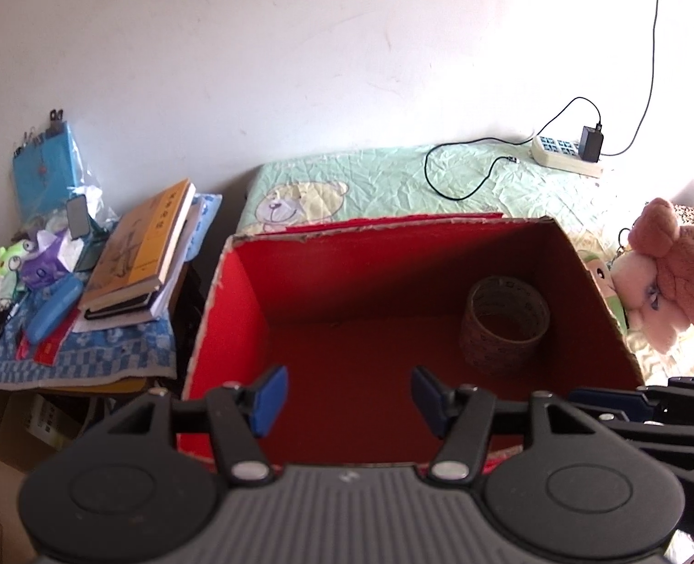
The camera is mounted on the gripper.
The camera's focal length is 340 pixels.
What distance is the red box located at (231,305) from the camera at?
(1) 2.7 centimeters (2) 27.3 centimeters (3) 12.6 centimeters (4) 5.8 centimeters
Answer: (2) 27.3 centimeters
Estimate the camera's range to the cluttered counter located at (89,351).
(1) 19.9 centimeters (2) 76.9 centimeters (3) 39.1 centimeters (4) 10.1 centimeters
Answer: (3) 39.1 centimeters
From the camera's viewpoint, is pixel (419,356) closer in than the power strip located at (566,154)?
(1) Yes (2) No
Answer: (1) Yes
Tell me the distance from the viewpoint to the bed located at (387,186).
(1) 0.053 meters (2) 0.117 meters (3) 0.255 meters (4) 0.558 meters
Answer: (4) 0.558 meters
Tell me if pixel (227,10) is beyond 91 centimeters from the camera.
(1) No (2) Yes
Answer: (1) No
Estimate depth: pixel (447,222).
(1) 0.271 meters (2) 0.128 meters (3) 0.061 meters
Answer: (1) 0.271 meters
